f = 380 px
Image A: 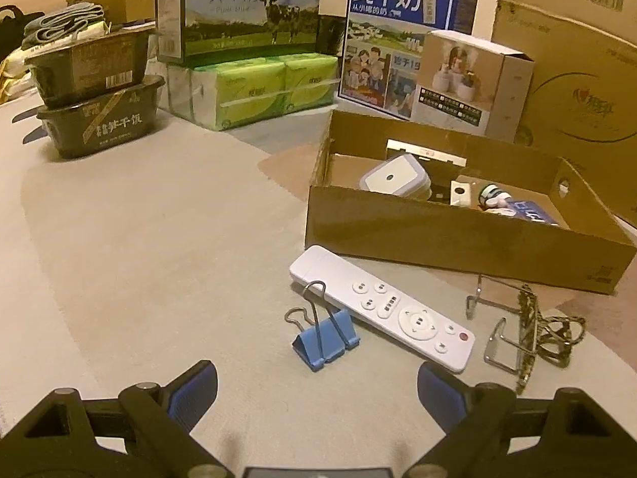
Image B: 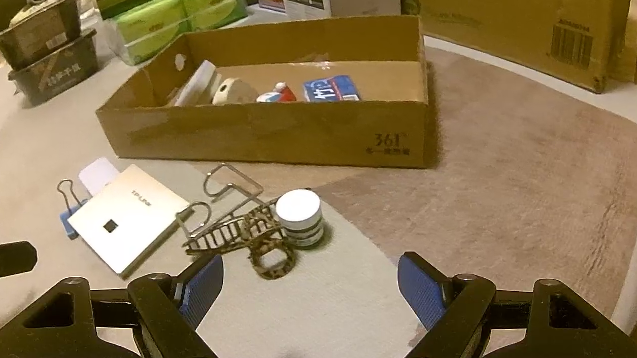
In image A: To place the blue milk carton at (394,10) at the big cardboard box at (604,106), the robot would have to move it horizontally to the right in the image.
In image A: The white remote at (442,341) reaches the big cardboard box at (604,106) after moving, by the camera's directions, 350 mm right, 304 mm up and 156 mm forward.
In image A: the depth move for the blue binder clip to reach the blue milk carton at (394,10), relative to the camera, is farther
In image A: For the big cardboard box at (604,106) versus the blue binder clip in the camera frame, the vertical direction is up.
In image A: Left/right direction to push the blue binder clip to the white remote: right.
